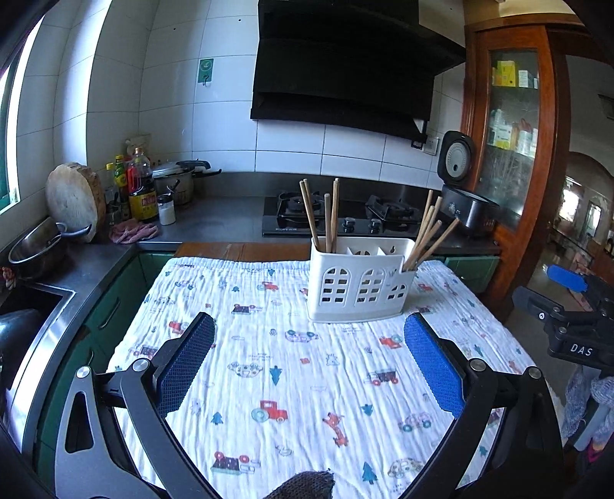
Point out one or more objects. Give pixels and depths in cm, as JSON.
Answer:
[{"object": "patterned cloth", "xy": [269, 384], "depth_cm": 29.0}]

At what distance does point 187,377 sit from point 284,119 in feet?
3.59

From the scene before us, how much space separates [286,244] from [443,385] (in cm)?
64.0

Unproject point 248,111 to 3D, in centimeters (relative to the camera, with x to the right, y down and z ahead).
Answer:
(-29.5, -65.3, 97.1)

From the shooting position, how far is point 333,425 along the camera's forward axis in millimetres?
239

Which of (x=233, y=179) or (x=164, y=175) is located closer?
(x=164, y=175)

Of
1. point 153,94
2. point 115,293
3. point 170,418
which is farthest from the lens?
point 153,94

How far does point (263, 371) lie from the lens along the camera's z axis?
0.31 metres

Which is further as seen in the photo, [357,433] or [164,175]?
[164,175]

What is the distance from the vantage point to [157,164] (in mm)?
988

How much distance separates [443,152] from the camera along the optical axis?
3.336ft

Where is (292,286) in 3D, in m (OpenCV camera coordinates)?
(-0.037, 0.084, 0.509)

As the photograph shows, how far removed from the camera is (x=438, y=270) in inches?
24.49

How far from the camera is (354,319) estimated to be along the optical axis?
423 mm

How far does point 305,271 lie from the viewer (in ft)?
1.85

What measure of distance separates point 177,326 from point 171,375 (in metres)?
0.37

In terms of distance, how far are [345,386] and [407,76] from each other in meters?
1.28

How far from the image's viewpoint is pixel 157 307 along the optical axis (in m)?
0.39
